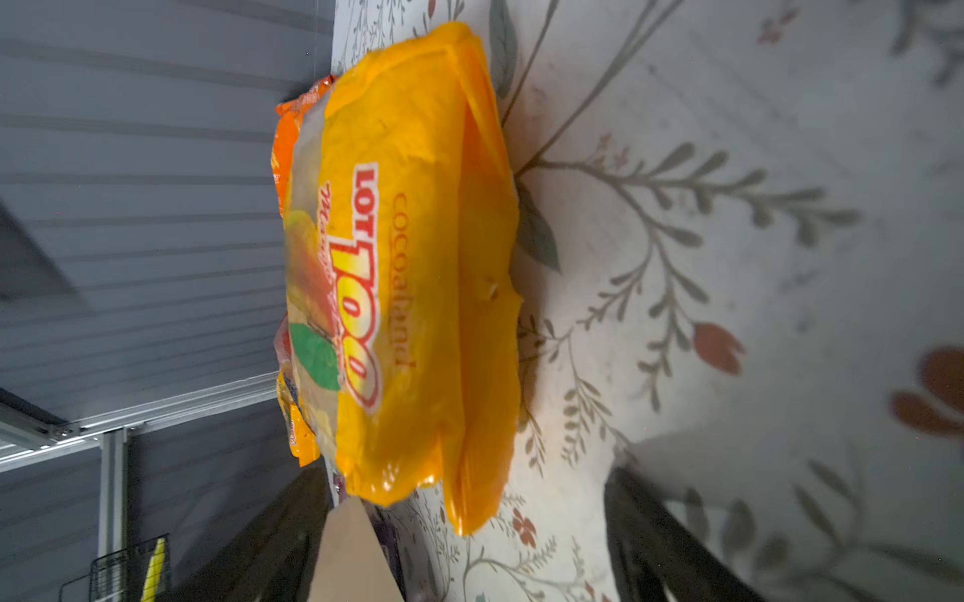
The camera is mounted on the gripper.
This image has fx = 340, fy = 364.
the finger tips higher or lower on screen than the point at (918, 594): Higher.
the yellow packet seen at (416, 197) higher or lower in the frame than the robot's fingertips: Higher.
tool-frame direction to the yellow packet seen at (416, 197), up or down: Up.
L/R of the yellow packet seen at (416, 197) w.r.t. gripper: Left.
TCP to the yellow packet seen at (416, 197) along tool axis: 2.8 centimetres.
